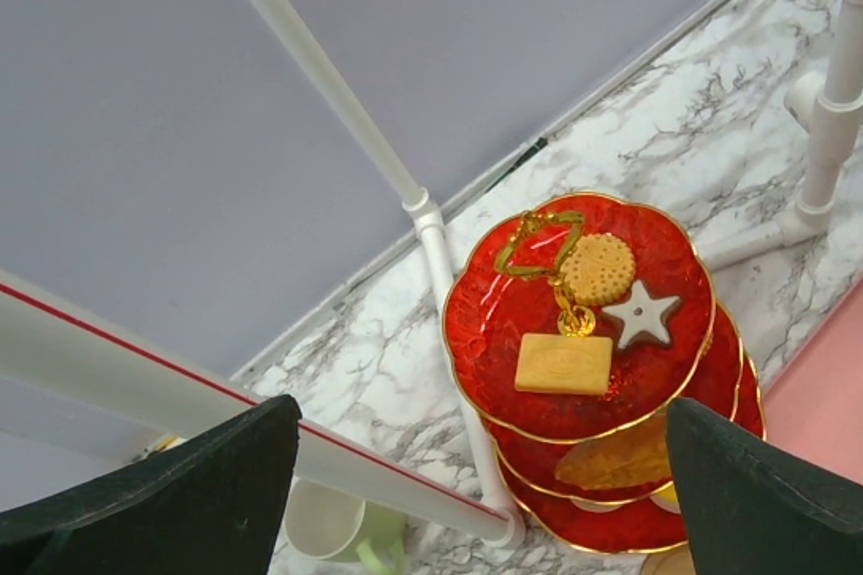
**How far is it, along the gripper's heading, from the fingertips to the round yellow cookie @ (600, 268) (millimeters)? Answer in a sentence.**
The fingertips would draw level with the round yellow cookie @ (600, 268) after a forward move of 195 mm.

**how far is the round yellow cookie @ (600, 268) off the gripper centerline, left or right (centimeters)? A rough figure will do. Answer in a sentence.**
Measured sideways from the fingers, the position of the round yellow cookie @ (600, 268) is 6 cm to the right.

